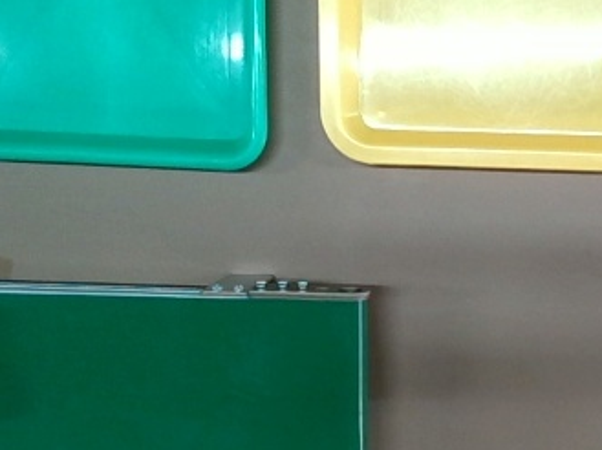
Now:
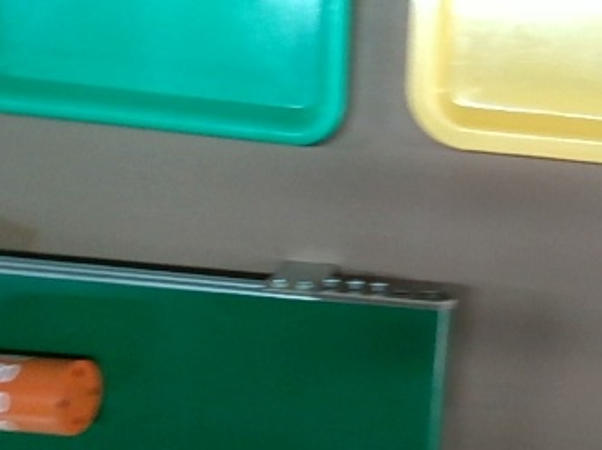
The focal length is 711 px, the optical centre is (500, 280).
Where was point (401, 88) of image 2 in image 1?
[318, 117]
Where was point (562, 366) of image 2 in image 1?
[480, 354]
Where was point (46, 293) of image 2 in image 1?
[16, 307]
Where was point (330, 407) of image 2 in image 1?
[266, 394]
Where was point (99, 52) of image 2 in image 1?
[61, 103]
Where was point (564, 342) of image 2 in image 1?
[479, 332]
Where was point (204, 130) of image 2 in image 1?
[150, 162]
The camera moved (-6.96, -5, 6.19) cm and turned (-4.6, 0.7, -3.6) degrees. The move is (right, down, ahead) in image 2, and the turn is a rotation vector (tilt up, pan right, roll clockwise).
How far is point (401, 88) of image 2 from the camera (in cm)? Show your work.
Match in image 1: (318, 117)
Lens distortion: small
With the camera's turn undone = (318, 117) rotated by (4.6, -0.7, 3.6) degrees = (317, 43)
Parallax in x = 317 − 401 = -84 px
Pixels from centre = 317 − 500 = -183 px
Depth = (focal length × move right − pixels from centre × move ahead) ÷ parallax = (711 × (-6.96) − (-183) × 6.19) ÷ (-84) = (-4948.56 − (-1132.77)) ÷ (-84) = -3815.79 ÷ (-84) = 45.4 cm
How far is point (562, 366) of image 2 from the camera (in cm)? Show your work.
Match in image 1: (480, 354)
Lens distortion: small
With the camera's turn undone = (480, 354) rotated by (4.6, -0.7, 3.6) degrees = (469, 295)
Parallax in x = 469 − 562 = -93 px
Pixels from centre = 469 − 500 = -31 px
Depth = (focal length × move right − pixels from centre × move ahead) ÷ parallax = (711 × (-6.96) − (-31) × 6.19) ÷ (-93) = (-4948.56 − (-191.89)) ÷ (-93) = -4756.67 ÷ (-93) = 51.1 cm
